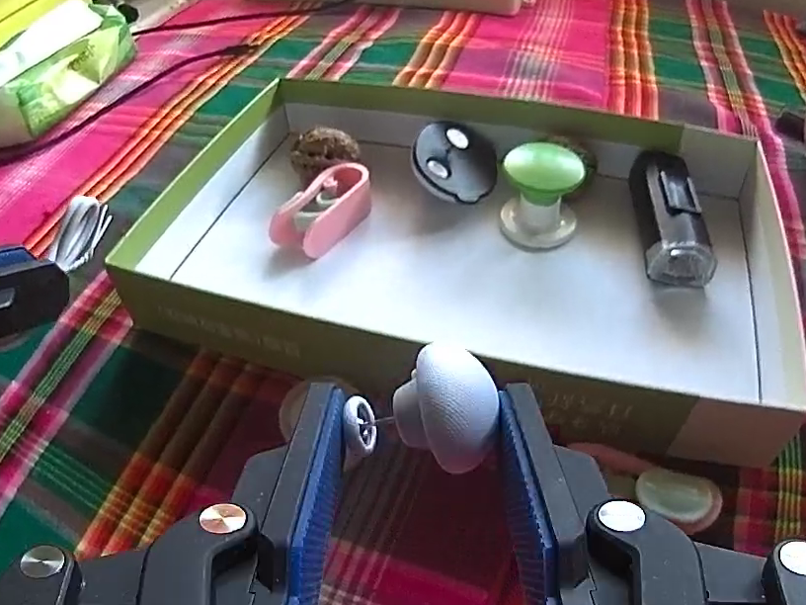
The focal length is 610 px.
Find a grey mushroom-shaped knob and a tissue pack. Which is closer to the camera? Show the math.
Grey mushroom-shaped knob: pixel (450, 402), depth ≈ 10.6 cm
Tissue pack: pixel (43, 76), depth ≈ 34.1 cm
Compare the depths: 10.6 < 34.1
Closer to the camera: grey mushroom-shaped knob
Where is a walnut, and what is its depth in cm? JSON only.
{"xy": [322, 150], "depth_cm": 26.8}
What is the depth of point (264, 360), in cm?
20.5
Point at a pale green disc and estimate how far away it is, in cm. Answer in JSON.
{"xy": [678, 493], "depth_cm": 14.5}
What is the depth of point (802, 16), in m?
0.46
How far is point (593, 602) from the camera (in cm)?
6.6
